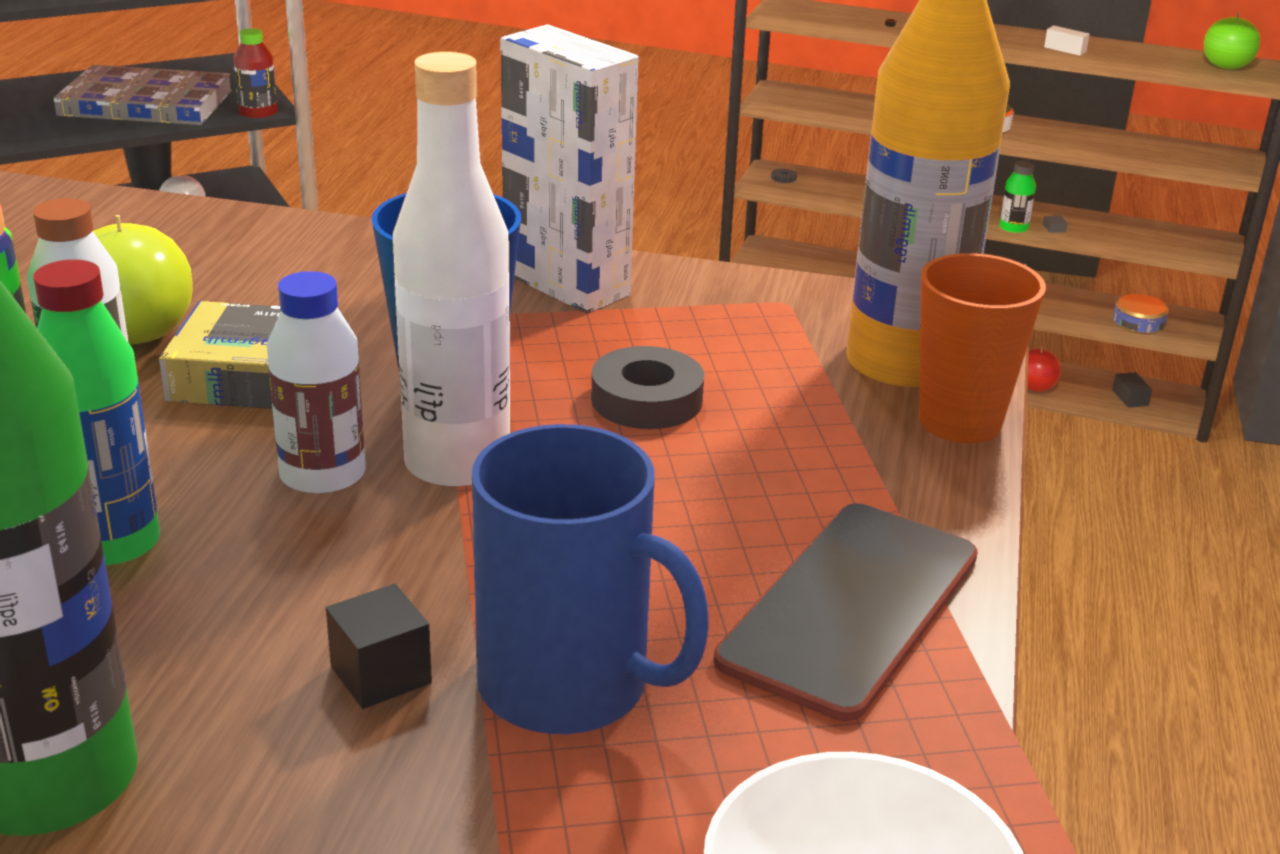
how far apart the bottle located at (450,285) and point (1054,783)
1.39 meters

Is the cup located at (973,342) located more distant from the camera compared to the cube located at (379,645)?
yes

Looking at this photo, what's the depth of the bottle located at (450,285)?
0.83 meters

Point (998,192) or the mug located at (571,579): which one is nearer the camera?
the mug located at (571,579)

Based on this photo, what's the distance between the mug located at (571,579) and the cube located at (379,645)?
0.10 meters

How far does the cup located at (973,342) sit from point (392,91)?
3.25 meters

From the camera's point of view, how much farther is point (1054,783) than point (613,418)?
1.01 meters

